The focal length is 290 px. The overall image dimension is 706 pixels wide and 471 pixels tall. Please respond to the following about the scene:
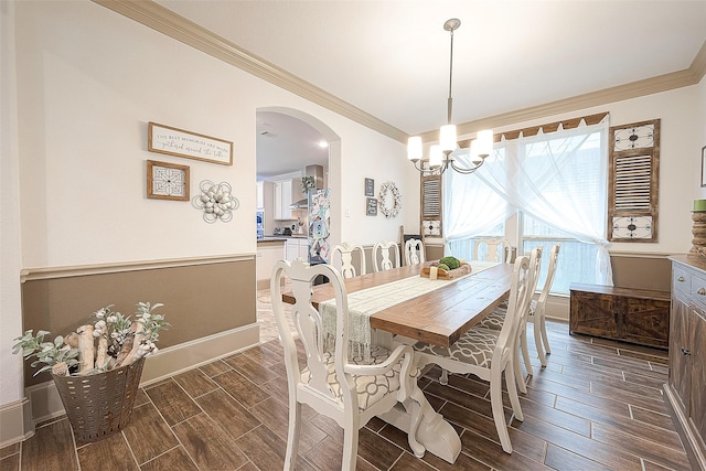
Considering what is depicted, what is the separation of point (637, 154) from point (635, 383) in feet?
7.57

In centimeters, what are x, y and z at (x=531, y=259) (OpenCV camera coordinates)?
(99, 14, 162)

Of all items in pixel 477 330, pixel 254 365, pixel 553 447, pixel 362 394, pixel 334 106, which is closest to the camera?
pixel 362 394

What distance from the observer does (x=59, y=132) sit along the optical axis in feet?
5.50

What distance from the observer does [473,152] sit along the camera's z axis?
88.7 inches

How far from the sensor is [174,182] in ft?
7.02

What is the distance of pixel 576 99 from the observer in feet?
10.8

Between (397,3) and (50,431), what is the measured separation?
3267 millimetres

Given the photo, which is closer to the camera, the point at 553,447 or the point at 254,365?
the point at 553,447

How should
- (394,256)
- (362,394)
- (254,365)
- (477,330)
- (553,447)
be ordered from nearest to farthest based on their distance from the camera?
(362,394), (553,447), (477,330), (254,365), (394,256)

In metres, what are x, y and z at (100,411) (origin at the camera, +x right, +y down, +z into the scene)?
(-1.32, 0.92, 1.51)

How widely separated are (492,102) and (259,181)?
5939 mm

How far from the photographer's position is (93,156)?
1793 mm

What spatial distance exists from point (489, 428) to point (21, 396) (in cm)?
252

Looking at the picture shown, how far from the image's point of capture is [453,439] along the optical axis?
1439 millimetres

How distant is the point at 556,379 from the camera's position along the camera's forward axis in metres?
2.13

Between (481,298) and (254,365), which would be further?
(254,365)

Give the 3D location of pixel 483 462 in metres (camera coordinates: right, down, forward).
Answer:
(0.62, 1.08, 1.38)

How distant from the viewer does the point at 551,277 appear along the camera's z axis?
2.36m

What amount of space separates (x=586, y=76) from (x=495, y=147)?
1172 millimetres

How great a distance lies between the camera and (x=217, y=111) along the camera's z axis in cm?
237

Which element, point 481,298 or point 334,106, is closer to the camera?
point 481,298

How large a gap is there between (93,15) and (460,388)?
339 cm
